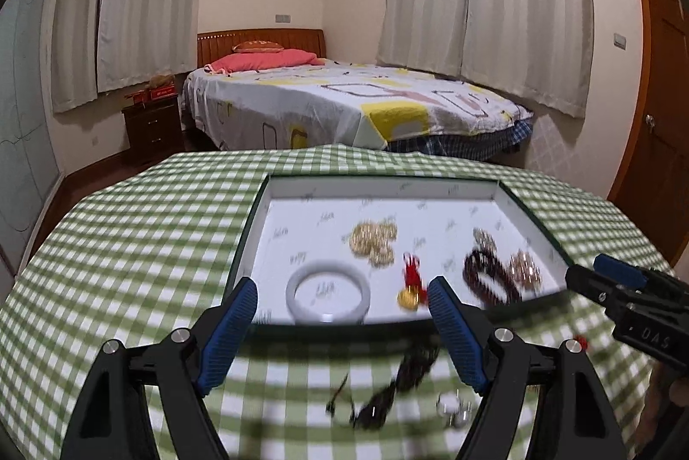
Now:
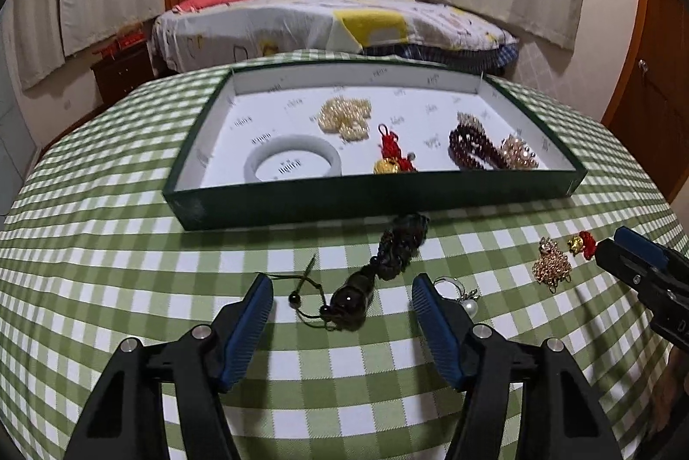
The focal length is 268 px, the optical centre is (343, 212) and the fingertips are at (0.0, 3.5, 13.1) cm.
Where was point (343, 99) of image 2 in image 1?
[372, 224]
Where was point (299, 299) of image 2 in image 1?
[333, 408]
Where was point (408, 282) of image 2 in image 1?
[419, 396]
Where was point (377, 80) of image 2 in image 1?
[402, 194]
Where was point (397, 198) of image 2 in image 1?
[415, 332]
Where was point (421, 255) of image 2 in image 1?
[431, 377]
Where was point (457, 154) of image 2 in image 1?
[470, 277]
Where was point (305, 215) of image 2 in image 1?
[339, 339]
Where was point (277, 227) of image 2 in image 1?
[316, 346]
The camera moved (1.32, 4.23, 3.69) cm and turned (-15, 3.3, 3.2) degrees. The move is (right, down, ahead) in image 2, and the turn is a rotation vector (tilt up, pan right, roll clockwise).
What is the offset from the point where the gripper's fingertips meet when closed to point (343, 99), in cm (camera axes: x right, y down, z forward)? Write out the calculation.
Same point in image 1: (372, 224)
Lens distortion: too large to triangulate
Depth: about 22.8 cm
Right of the camera: about 0.0 cm
Down from the camera: about -10.2 cm
Offset = (right, down, depth) - fingertips = (0.0, -10.2, 22.8) - (0.0, 3.5, 13.1) = (0.0, -13.7, 9.7) cm
Between the fingers? no
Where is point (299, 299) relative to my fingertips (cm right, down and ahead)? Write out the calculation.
Same point in image 1: (333, 408)
Lens distortion: too large to triangulate
Depth: about 12.8 cm
Right of the camera: about -2.2 cm
Down from the camera: about 4.4 cm
Offset = (right, down, depth) - fingertips = (-2.2, 4.4, 12.8) - (0.0, 3.5, 13.1) = (-2.2, 0.9, -0.3) cm
Between the fingers? maybe
